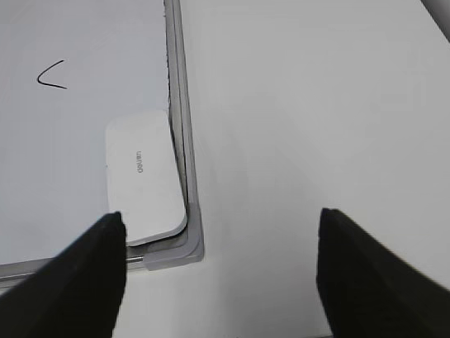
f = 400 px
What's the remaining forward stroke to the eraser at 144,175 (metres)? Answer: 0.202 metres
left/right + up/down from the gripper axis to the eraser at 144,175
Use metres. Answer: Left by 0.060 metres and down by 0.082 metres
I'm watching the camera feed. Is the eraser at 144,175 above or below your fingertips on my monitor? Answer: Above
